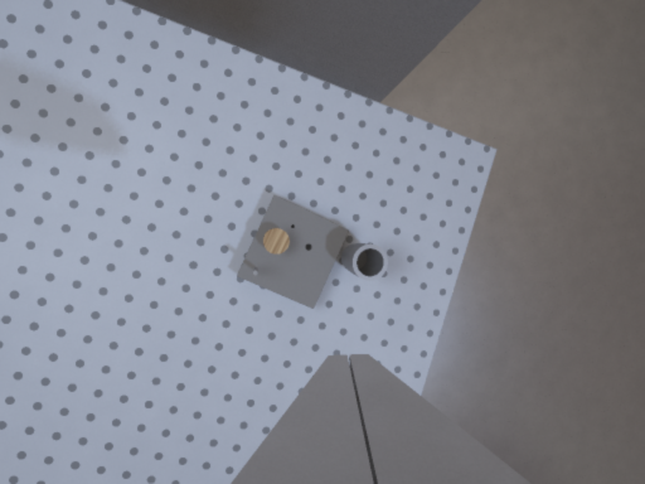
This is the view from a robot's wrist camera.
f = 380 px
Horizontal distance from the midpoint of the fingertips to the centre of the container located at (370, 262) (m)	0.079
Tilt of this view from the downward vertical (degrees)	10
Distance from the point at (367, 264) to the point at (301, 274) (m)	0.075
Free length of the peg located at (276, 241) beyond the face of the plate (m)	0.015
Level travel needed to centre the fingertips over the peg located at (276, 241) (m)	0.043
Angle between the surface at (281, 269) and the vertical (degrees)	90
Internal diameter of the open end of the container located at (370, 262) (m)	0.027
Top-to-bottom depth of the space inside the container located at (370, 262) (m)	0.053
